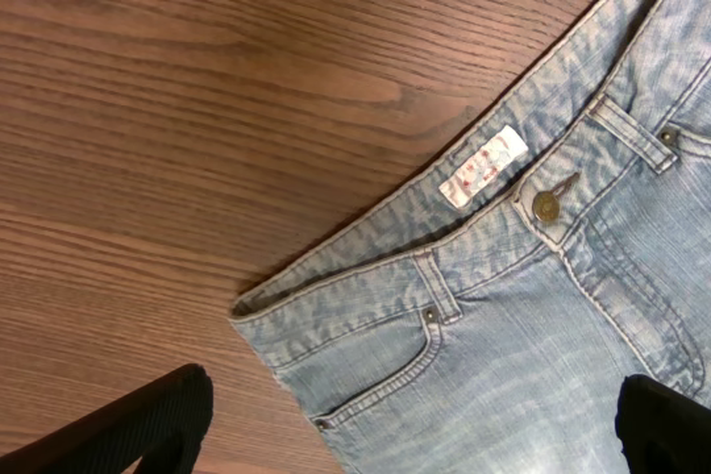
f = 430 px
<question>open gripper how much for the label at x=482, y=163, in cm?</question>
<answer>1.8 cm</answer>
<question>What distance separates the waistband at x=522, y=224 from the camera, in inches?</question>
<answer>10.0 in</answer>
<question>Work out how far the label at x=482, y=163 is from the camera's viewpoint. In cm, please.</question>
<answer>24.1 cm</answer>
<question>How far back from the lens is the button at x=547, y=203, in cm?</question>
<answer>25.1 cm</answer>
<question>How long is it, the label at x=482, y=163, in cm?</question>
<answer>5.3 cm</answer>
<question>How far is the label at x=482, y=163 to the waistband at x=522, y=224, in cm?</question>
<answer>4.4 cm</answer>
